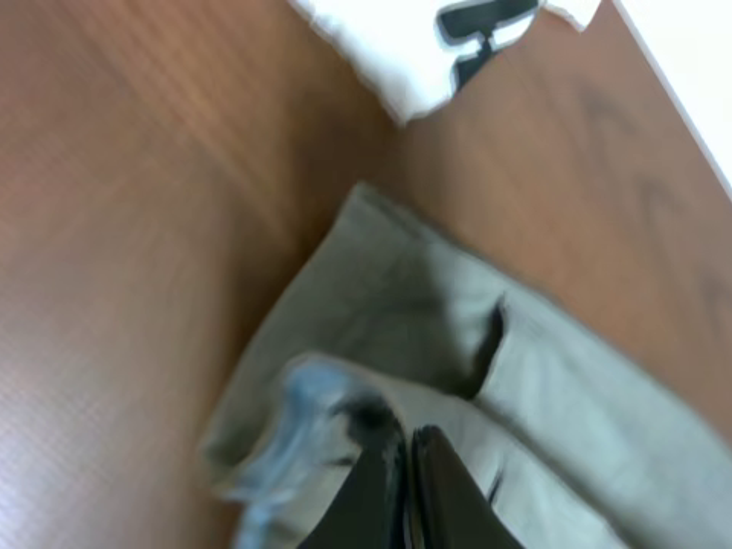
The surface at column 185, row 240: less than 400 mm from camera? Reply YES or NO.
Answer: YES
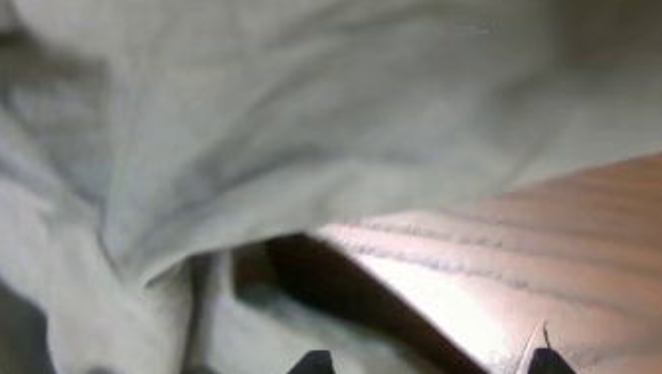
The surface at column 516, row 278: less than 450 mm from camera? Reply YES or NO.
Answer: YES
